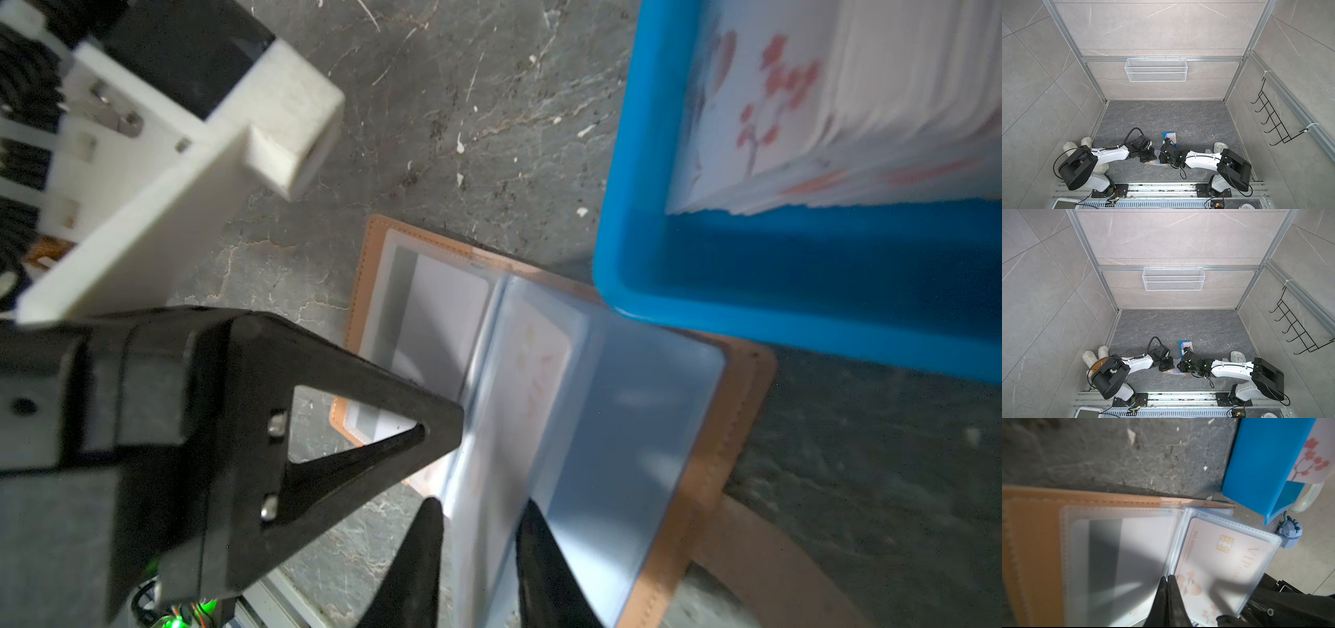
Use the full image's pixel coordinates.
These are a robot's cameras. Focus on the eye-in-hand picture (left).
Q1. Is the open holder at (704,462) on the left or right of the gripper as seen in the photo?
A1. Right.

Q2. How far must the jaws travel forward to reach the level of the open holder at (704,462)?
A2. About 12 mm.

